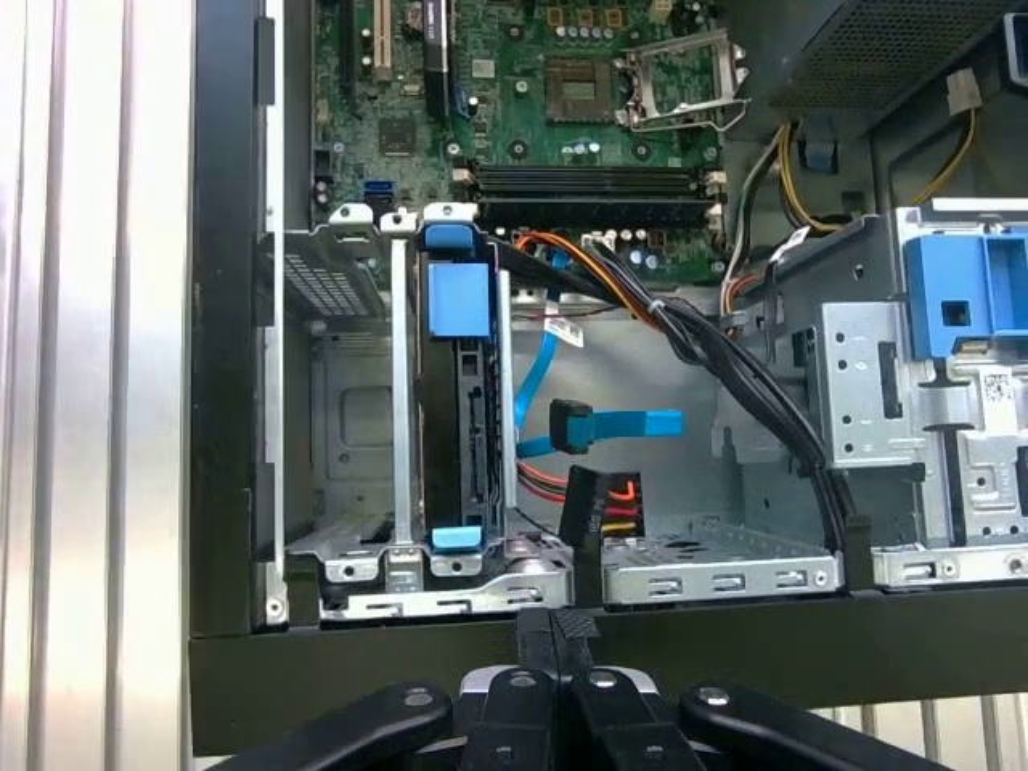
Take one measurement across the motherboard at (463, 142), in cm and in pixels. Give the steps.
Physical span: about 24.2 cm
Edges: (315, 142), (718, 142)
Apparent span = 718 - 315 = 403 px
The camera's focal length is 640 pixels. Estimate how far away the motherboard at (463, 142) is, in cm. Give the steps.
Depth = focal length * physical span / apparent span = 640 * 24.2 / 403 = 38.4 cm
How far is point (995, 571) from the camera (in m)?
0.224
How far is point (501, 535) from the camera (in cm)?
23.0
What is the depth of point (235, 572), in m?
0.194
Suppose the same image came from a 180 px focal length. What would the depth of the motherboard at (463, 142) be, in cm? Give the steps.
Depth = focal length * physical span / apparent span = 180 * 24.2 / 403 = 10.8 cm
